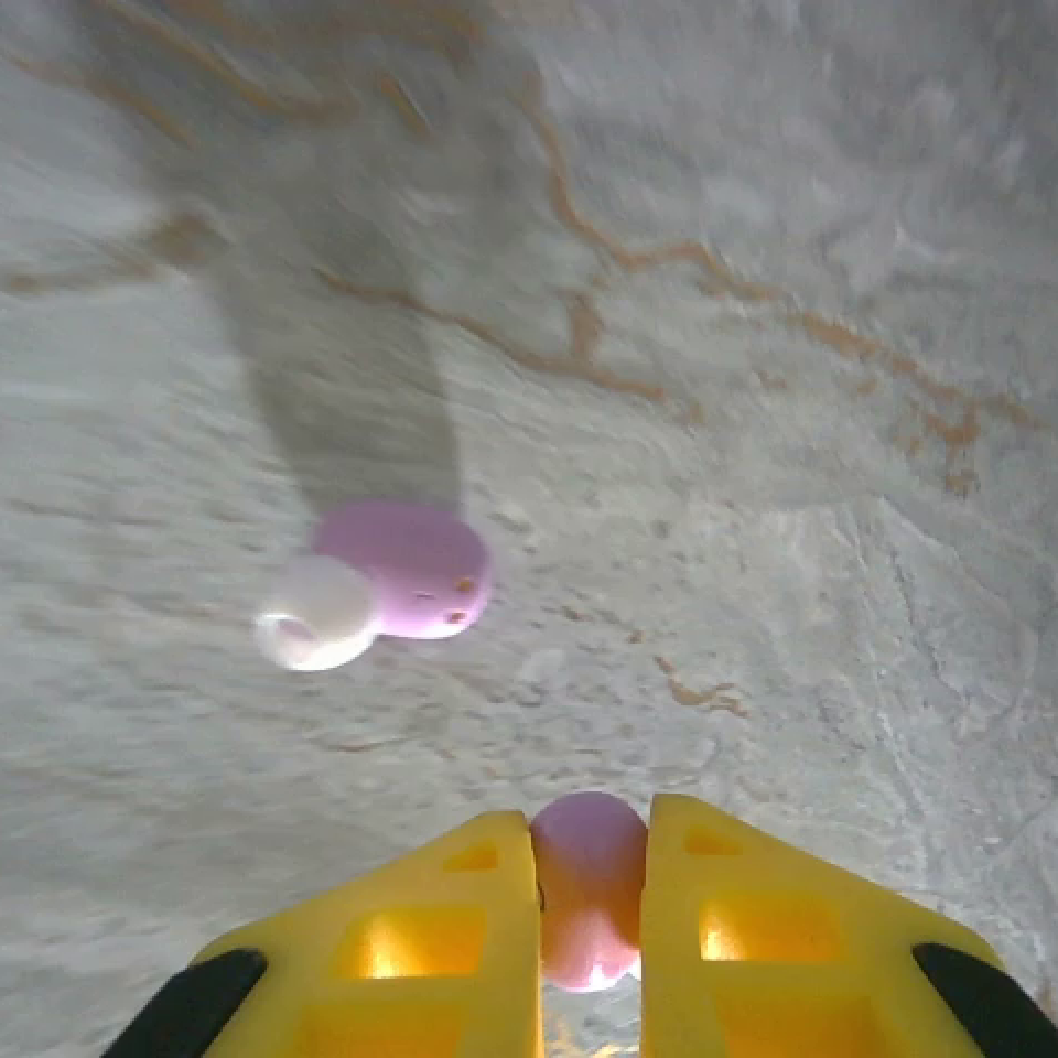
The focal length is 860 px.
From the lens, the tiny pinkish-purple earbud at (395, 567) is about 9.5 centimeters away.
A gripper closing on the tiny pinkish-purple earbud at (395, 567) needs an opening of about 1.5 centimeters.
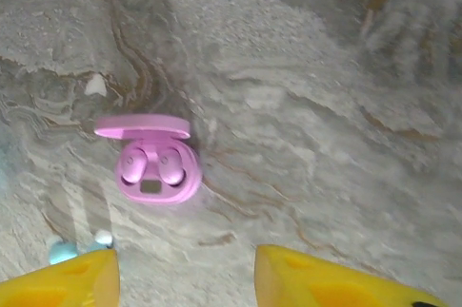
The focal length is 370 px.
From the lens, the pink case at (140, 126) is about 20.1 centimeters away.
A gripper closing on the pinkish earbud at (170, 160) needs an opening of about 1.5 centimeters.
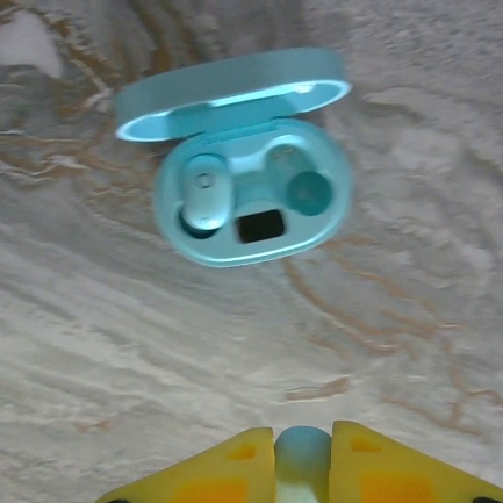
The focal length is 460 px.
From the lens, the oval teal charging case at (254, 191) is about 13.5 centimeters away.
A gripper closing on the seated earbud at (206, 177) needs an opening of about 1.5 centimeters.
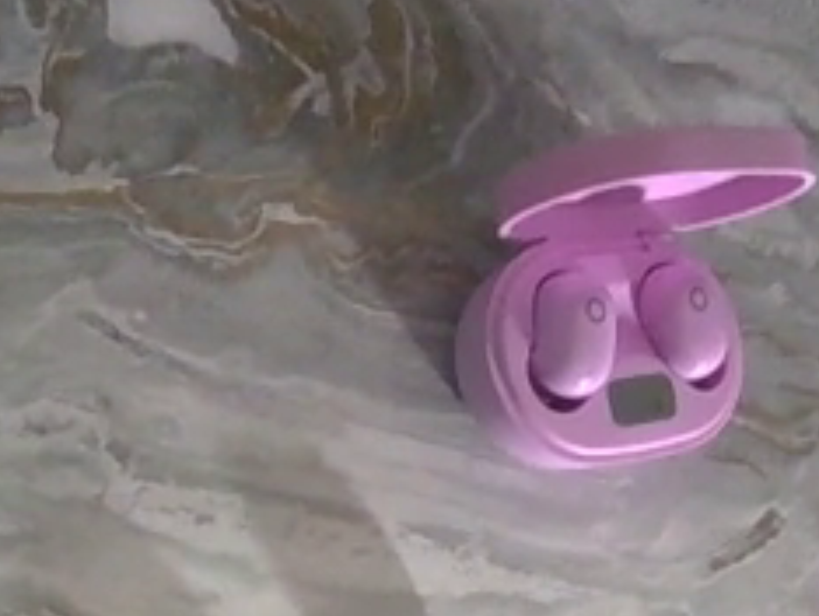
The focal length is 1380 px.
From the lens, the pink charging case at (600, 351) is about 23.9 centimeters away.
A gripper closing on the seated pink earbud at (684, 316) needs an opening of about 1.6 centimeters.
